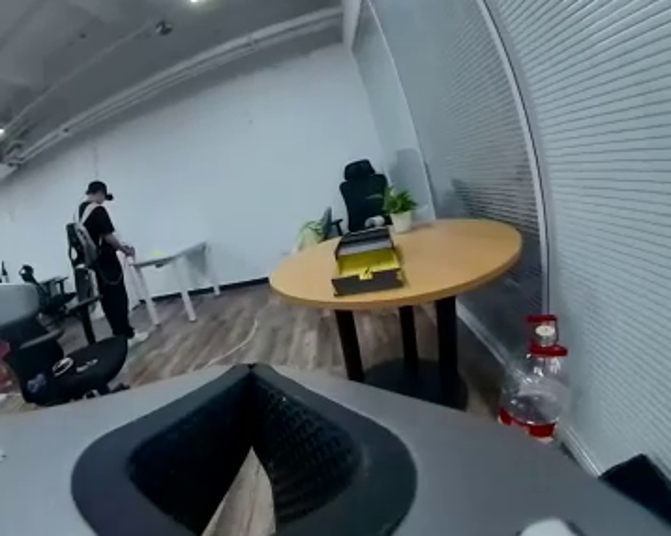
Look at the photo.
Can you tell how far the spot at pixel (14, 246) is from the camera in centimeters? Number only.
Answer:
320
Of the spot at pixel (381, 372) and the spot at pixel (203, 208), which is a longer way from the camera?
Answer:
spot at pixel (203, 208)
Length of the straight line joining the spot at pixel (203, 208) and the spot at pixel (14, 246) in centimeters? Number only.
Answer:
437
Estimate the camera's range to the spot at pixel (308, 302). Measure in centimeters. Number only.
Answer:
87
Is it the spot at pixel (250, 263) or the spot at pixel (471, 119) that's closer to the camera?
Answer:
spot at pixel (471, 119)
Can you estimate how far the spot at pixel (471, 119) is from the spot at pixel (250, 263) in centimeters? Number only.
Answer:
295
Tell me if the spot at pixel (252, 19) is nearer to the camera than 600 centimetres. (yes/no)
Answer:
yes
